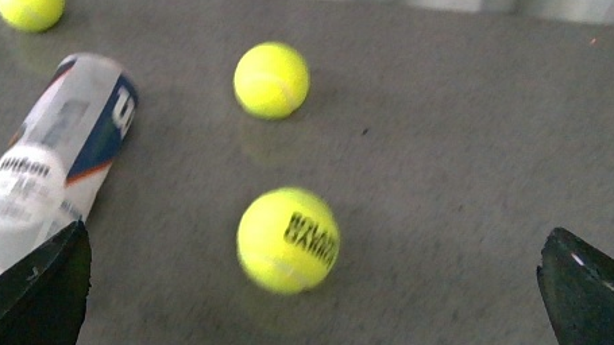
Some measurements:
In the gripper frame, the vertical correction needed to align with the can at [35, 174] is 14cm down.
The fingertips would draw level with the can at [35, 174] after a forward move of 22cm.
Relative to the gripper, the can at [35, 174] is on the left.
